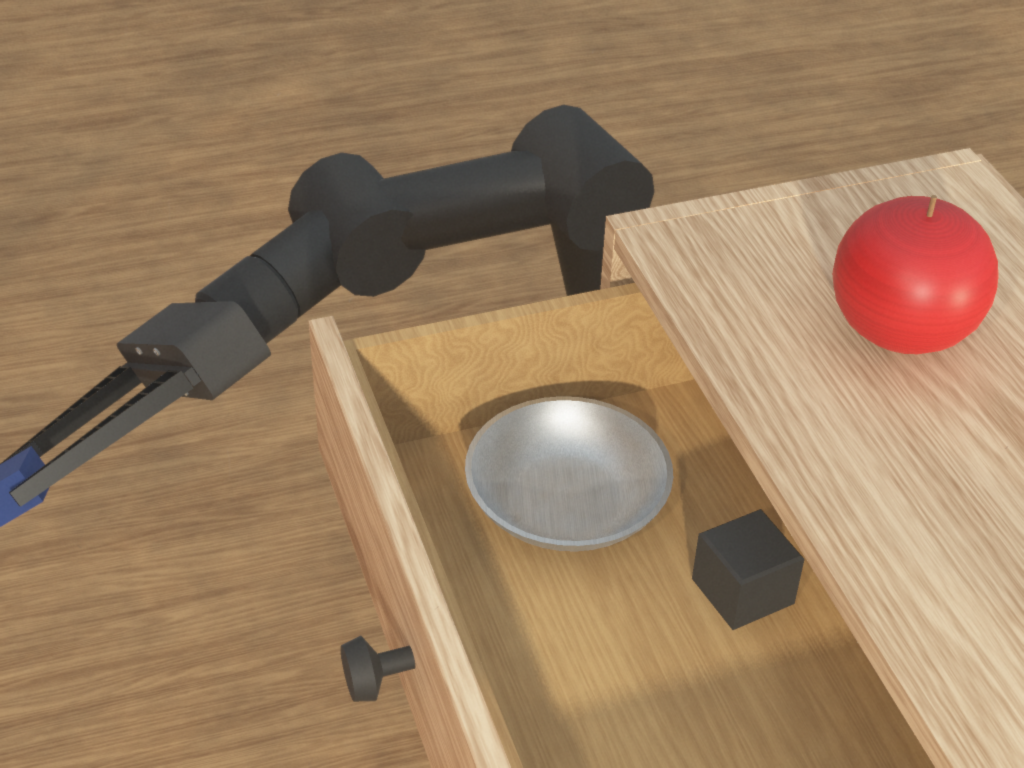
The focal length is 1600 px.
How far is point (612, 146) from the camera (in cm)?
98.1
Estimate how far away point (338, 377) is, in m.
0.736
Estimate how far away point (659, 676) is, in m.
0.722
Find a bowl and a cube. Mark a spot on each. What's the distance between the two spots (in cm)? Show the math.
Bowl: at (569, 473), depth ≈ 80.9 cm
Cube: at (747, 569), depth ≈ 72.4 cm
Offset across the image ≈ 8.7 cm
Depth offset = 80.9 - 72.4 = 8.5 cm
Straight-line distance = sqrt(offset across the image^2 + depth offset^2) = sqrt(8.7^2 + 8.5^2) = 12.2 cm
